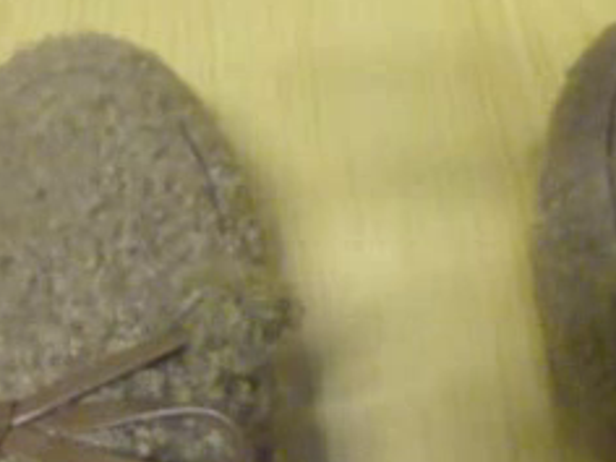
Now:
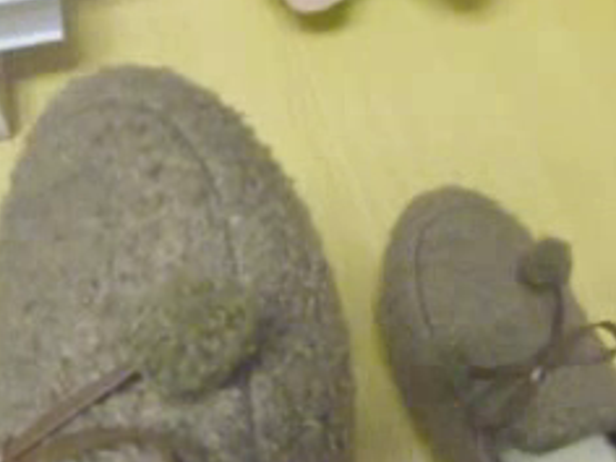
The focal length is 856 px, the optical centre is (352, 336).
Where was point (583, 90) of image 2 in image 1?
out of view
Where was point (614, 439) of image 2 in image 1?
out of view
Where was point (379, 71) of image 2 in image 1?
out of view
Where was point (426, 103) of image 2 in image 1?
out of view
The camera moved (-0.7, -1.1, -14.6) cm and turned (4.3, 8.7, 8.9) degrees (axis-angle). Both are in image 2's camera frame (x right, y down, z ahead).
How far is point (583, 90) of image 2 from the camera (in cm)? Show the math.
Same point in image 1: out of view, so can't triangulate
Depth ≈ 45.7 cm
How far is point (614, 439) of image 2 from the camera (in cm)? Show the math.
Same point in image 1: out of view, so can't triangulate
Depth ≈ 29.3 cm
